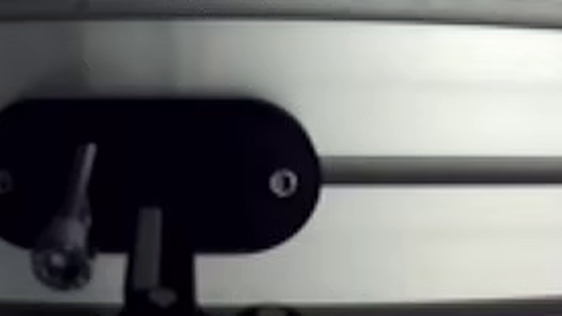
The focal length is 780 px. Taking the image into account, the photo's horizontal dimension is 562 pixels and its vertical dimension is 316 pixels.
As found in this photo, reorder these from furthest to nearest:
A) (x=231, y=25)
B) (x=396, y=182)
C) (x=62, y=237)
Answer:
(x=396, y=182) → (x=231, y=25) → (x=62, y=237)

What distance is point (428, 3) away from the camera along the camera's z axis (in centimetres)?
22.6

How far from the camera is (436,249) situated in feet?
0.809

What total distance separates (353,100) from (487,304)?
0.088 m

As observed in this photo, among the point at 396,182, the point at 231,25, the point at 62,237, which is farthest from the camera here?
the point at 396,182

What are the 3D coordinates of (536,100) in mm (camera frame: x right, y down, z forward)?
(80, -18, 234)

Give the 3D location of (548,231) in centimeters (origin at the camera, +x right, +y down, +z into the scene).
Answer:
(9.0, 2.4, 24.9)

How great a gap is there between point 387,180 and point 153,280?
116 mm

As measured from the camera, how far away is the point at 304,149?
0.220 meters

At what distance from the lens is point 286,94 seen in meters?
0.226

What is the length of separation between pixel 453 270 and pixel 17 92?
0.484ft

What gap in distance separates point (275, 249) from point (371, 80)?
0.196 ft

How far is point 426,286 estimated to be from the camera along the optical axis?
0.822ft

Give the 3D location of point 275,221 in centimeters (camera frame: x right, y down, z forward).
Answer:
(-0.1, 1.8, 22.5)

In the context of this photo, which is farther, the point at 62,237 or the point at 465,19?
the point at 465,19

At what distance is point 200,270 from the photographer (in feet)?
0.788

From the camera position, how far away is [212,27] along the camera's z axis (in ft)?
0.717

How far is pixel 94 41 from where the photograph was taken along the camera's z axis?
21.7cm

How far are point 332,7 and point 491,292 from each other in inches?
4.27

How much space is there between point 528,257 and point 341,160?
0.242ft

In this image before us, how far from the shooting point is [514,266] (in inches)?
9.89

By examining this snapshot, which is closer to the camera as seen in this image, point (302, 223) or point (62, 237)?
point (62, 237)
